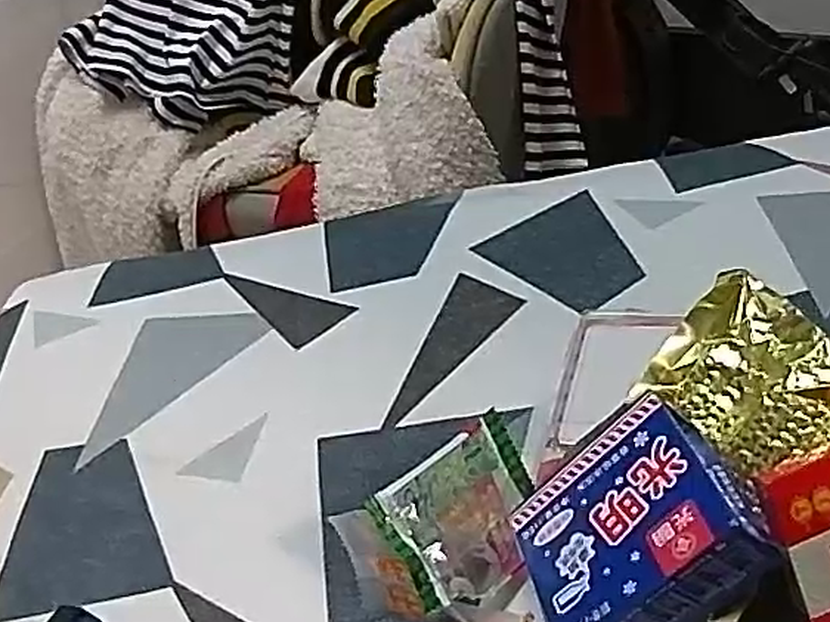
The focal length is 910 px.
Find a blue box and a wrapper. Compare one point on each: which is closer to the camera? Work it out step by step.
Blue box: pixel (643, 535), depth ≈ 32.5 cm
Wrapper: pixel (749, 368), depth ≈ 37.8 cm
Compare the depths: 32.5 < 37.8
Answer: blue box
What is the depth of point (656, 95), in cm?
128.9
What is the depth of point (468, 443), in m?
0.398
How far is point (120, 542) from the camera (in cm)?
45.1
